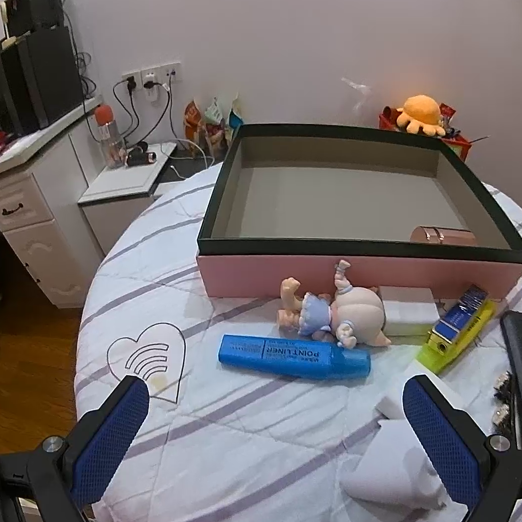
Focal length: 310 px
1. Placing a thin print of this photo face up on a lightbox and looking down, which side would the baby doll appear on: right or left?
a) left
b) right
b
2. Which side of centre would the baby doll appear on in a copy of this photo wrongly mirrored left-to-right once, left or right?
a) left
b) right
a
